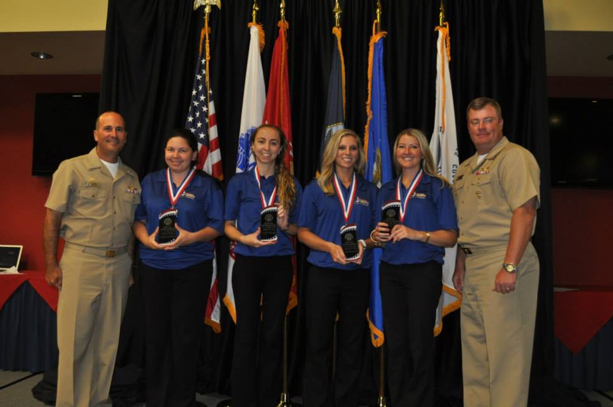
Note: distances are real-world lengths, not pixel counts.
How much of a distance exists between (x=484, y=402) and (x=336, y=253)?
48.0 inches

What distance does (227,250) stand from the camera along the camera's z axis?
354 cm

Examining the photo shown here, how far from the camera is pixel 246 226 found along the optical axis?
9.04 ft

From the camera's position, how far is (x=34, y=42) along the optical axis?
4570mm

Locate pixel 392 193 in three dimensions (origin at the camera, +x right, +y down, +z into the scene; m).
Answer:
(0.53, -0.06, 2.79)

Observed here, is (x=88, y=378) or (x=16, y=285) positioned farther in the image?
(x=16, y=285)

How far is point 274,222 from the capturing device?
8.43 feet

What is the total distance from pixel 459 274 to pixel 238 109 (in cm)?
210

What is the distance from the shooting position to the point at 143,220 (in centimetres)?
292

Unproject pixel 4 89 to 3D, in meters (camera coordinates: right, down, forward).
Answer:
(-3.77, -1.43, 5.66)

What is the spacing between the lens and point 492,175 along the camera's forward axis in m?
2.58

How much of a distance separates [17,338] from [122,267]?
186cm

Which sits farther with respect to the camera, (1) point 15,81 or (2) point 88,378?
(1) point 15,81

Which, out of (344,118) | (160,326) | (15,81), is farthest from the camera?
(15,81)

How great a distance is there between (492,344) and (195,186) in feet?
6.41

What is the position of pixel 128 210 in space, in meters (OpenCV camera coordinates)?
(-1.13, 0.04, 2.87)

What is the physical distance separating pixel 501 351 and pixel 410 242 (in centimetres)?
75

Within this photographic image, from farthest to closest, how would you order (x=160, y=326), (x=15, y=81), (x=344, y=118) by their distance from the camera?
1. (x=15, y=81)
2. (x=344, y=118)
3. (x=160, y=326)

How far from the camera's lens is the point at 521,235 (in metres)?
2.39

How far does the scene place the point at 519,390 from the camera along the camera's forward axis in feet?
7.93

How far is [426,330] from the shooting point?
2486 mm

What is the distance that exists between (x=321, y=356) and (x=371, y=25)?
2.58 metres

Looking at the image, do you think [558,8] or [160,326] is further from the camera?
[558,8]
